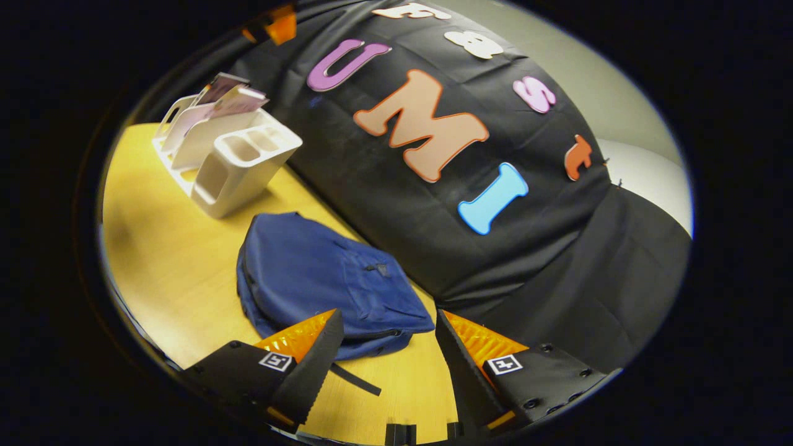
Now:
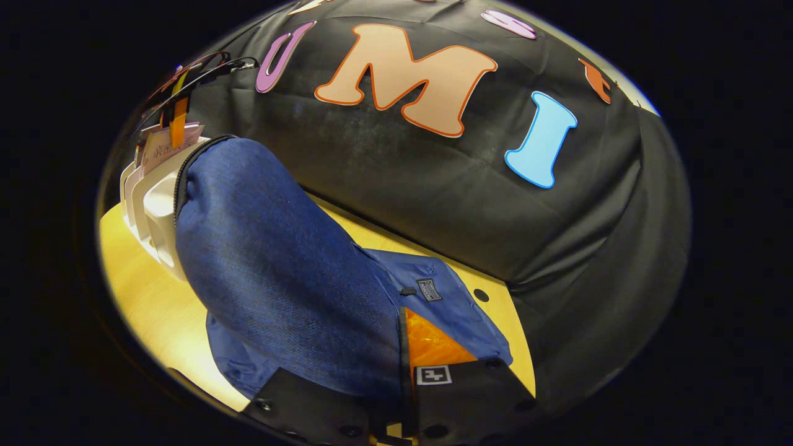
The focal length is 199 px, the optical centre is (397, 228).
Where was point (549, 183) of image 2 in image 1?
[484, 231]
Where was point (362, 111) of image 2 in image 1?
[378, 142]
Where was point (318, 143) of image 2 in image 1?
[334, 150]
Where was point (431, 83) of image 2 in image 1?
[434, 139]
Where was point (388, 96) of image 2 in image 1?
[401, 138]
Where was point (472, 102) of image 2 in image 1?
[454, 161]
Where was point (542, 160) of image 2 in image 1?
[485, 214]
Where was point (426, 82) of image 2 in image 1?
[431, 137]
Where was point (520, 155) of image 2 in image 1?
[470, 206]
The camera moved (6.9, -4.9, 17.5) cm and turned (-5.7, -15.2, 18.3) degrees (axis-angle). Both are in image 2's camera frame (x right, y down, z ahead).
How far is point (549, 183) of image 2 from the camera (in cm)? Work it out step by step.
In image 1: (484, 231)
Lens distortion: too large to triangulate
Depth ~ 43.6 cm
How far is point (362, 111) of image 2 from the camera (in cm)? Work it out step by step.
In image 1: (378, 142)
Lens distortion: too large to triangulate
Depth ~ 41.0 cm
